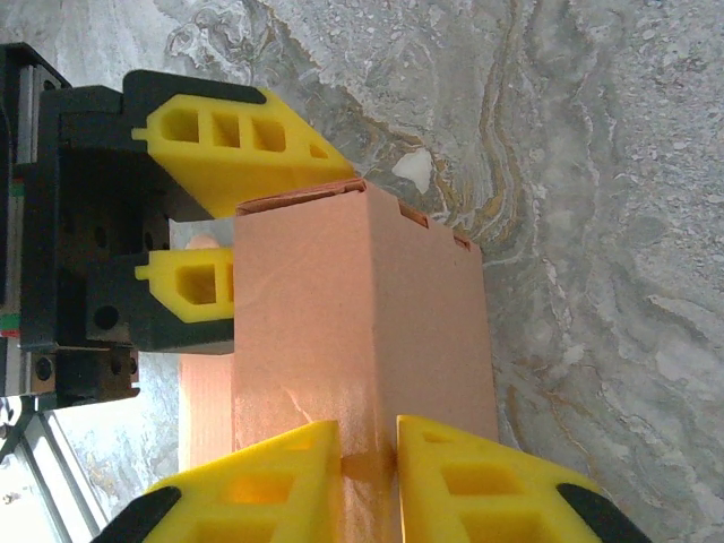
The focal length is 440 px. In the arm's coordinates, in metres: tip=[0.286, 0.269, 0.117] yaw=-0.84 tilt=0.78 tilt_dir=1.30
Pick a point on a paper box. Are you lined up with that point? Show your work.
Paper box: pixel (362, 318)
Where the gripper would land if lowered straight down: (368, 439)
Error right in the picture ≈ 0.001 m
Error up in the picture ≈ 0.025 m
Picture right, in the arm's axes = (cos(yaw), sin(yaw)) = (cos(-0.84), sin(-0.84)) = (0.667, -0.745)
Picture up, in the arm's axes = (-sin(yaw), cos(yaw)) = (0.745, 0.667)
Move = error right × picture right + error up × picture up = 0.001 × (0.667, -0.745) + 0.025 × (0.745, 0.667) = (0.019, 0.016) m
Target = tip + move = (0.286, 0.269) + (0.019, 0.016) = (0.305, 0.285) m
Distance to move = √(0.019² + 0.016²) = 0.025 m
Lined up (within 0.02 m)? 0.025 ≥ 0.02, so no
